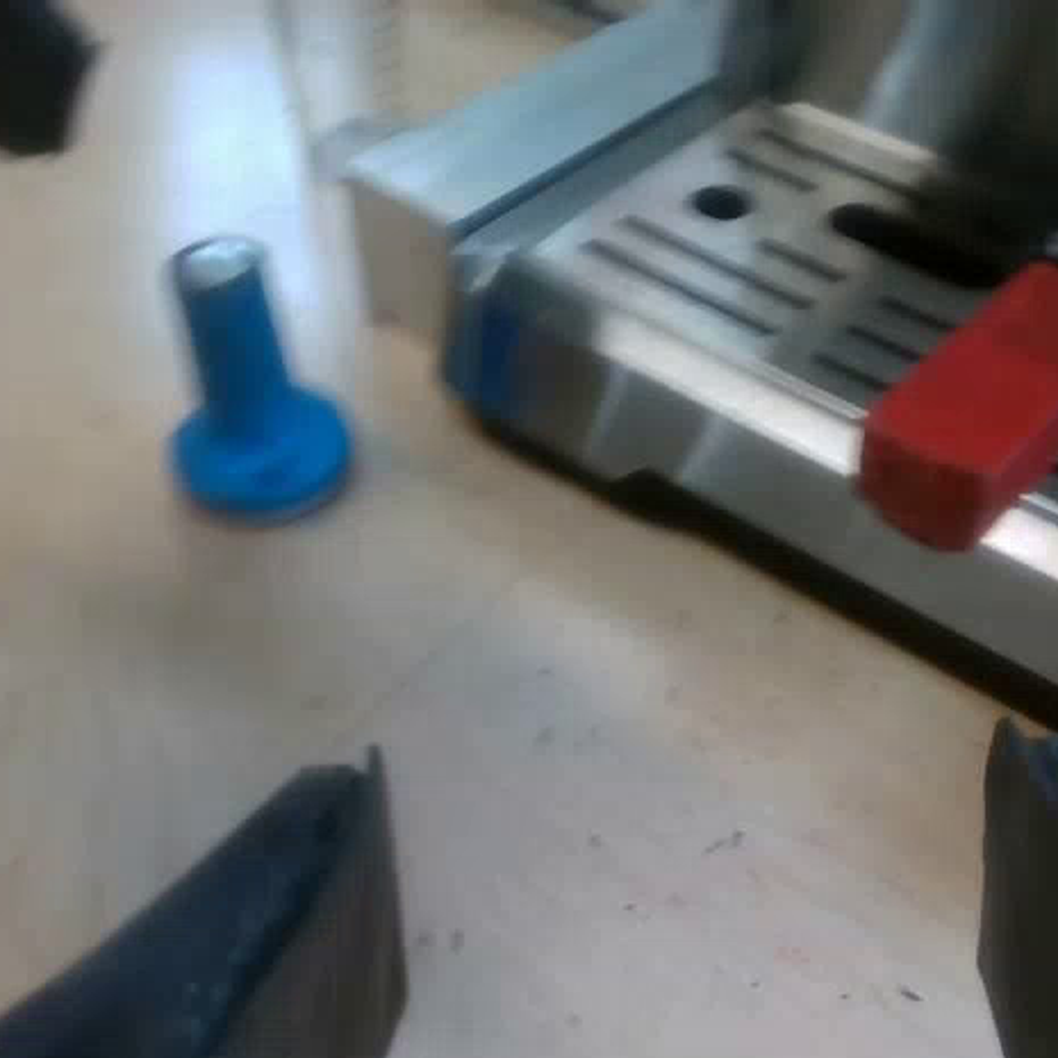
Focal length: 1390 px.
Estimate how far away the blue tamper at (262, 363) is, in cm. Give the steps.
Real size: about 7.5 cm
Endpoints: (262, 249), (262, 522)
Size in pixels = 522 - 249 = 273 px
Depth = focal length * real size / size in pixels = 1390 * 7.5 / 273 = 38.2 cm
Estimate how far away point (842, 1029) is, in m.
0.289
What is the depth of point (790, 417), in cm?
34.5
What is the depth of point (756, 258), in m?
0.390
